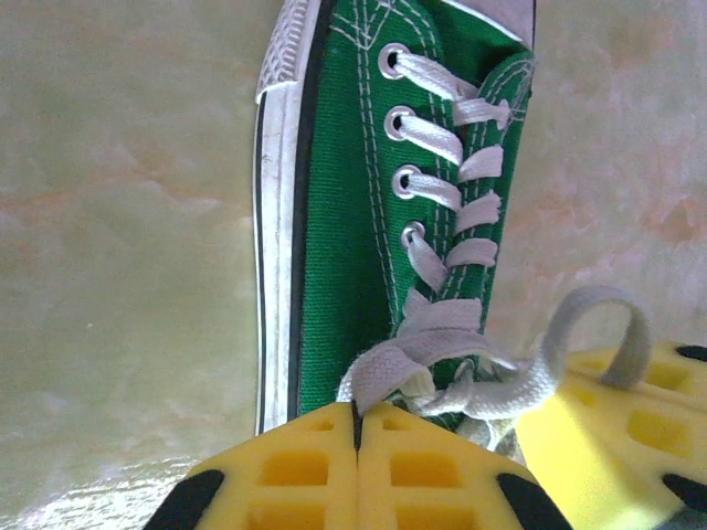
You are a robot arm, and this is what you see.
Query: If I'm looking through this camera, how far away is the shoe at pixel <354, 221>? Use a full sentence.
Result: Along the camera's viewing axis, the shoe at pixel <354, 221> is 123 millimetres out.
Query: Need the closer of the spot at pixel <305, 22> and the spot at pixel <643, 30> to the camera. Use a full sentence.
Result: Between the spot at pixel <305, 22> and the spot at pixel <643, 30>, the lens is nearest to the spot at pixel <305, 22>.
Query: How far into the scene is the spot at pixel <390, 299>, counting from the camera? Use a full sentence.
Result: Measured from the camera, the spot at pixel <390, 299> is 132 millimetres away.
